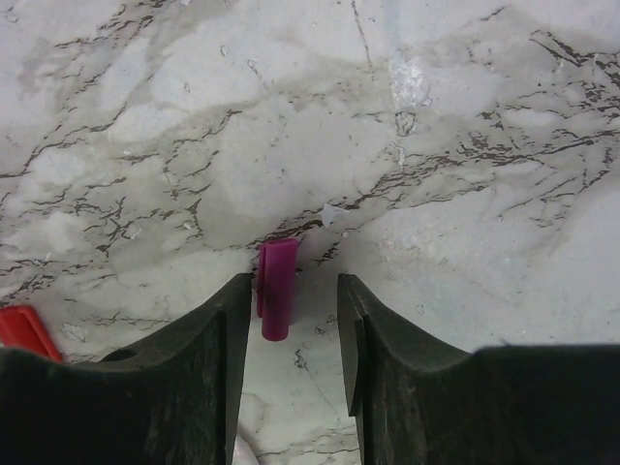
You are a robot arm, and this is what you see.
(1) From this vantage point, how far off is pixel column 195, row 213 (cm)? No need to be exact. Just the number.
Solution: 15
(2) From this vantage point, how far off is pixel column 201, row 397 (cm)? No need to be exact. Just the number.
Solution: 8
(3) How far is pixel column 429, row 255 away from pixel column 98, row 411 (cm)? No need to be exact. Just the number.
Solution: 13
(4) Check which of pixel column 98, row 411 and pixel column 295, row 137 is farther from the camera.
Solution: pixel column 295, row 137
